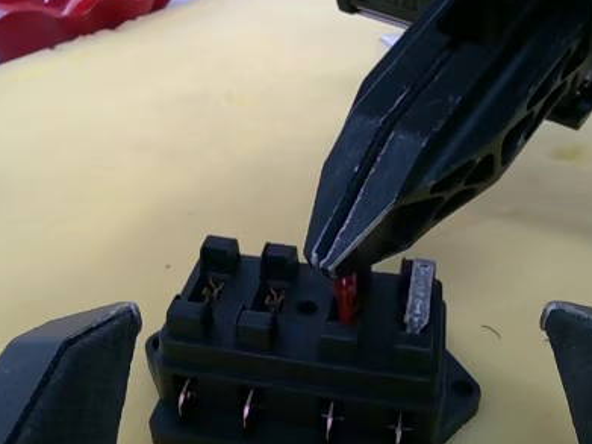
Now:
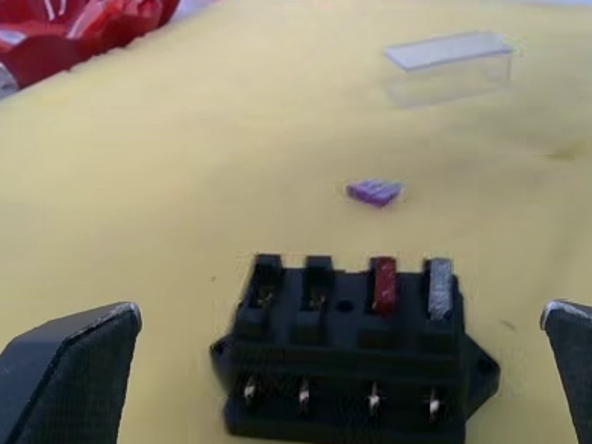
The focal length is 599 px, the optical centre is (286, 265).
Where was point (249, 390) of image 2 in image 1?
[183, 398]
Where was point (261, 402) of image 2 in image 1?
[196, 413]
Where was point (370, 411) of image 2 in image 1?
[325, 433]
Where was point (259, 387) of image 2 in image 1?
[195, 395]
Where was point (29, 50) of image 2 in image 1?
[10, 25]
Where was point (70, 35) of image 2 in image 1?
[58, 14]
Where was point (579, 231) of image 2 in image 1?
[583, 237]
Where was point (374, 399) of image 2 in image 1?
[331, 419]
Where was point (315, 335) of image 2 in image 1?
[266, 340]
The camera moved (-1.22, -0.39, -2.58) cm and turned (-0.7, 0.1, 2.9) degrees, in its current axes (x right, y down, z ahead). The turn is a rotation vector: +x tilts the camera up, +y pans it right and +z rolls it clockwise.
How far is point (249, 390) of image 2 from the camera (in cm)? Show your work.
Same point in image 1: (183, 398)
Lens distortion: small
Corrected for the turn = (183, 398) rotated by (0.7, -0.1, -2.9) degrees = (189, 395)
Shift in x = 189 - 249 = -60 px
Pixels from centre = 189 - 286 = -97 px
Depth = (focal length * move right - pixels from centre * move ahead) / shift = (599 * (-1.22) - (-97) * (-2.58)) / (-60) = (-730.78 - 250.26) / (-60) = -981.04 / (-60) = 16.4 cm
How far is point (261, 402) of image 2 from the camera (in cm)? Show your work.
Same point in image 1: (196, 413)
Lens distortion: small
Corrected for the turn = (196, 413) rotated by (0.7, -0.1, -2.9) degrees = (203, 410)
Shift in x = 203 - 261 = -58 px
Pixels from centre = 203 - 286 = -83 px
Depth = (focal length * move right - pixels from centre * move ahead) / shift = (599 * (-1.22) - (-83) * (-2.58)) / (-58) = (-730.78 - 214.14) / (-58) = -944.92 / (-58) = 16.3 cm
